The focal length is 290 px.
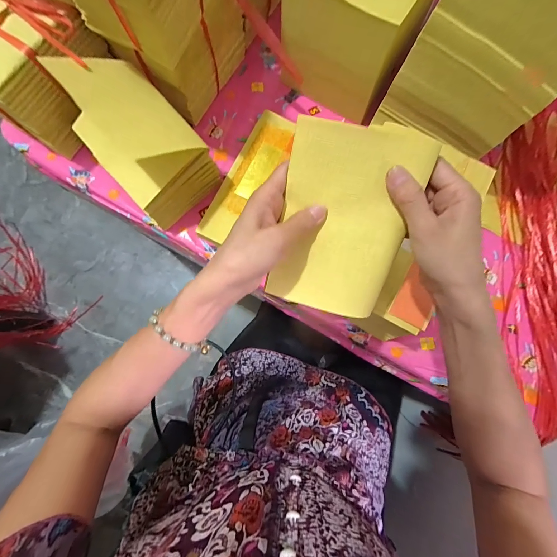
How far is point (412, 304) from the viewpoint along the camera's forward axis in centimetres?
33.9

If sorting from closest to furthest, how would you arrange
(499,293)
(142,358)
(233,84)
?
(142,358)
(499,293)
(233,84)

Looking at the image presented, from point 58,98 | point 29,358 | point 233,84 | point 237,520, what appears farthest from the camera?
point 29,358

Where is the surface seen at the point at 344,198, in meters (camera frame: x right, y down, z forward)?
(0.059, -0.072, 0.257)

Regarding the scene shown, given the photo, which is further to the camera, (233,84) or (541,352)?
(233,84)

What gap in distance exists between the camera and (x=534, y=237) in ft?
1.469

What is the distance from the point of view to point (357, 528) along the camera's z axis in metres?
0.272

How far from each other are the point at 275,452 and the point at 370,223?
294 mm

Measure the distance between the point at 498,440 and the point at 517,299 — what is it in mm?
254

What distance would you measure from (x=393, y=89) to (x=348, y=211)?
267 mm

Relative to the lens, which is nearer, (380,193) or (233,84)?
(380,193)

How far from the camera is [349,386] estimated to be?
0.577 meters

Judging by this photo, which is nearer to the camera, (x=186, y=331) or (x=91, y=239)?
(x=186, y=331)

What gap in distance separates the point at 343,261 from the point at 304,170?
9.0cm

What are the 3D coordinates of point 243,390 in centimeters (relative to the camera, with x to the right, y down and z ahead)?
(-6.1, 19.9, 51.0)

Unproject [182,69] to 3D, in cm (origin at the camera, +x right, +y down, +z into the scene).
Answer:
(-12.9, -28.1, 38.7)

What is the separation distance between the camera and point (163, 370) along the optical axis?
0.293 meters

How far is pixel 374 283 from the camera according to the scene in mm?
270

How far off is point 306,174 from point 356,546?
326mm

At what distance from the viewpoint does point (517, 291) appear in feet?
1.442

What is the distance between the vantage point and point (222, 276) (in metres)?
0.239

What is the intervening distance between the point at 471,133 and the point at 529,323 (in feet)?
0.948

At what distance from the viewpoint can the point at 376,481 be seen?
19.31 inches
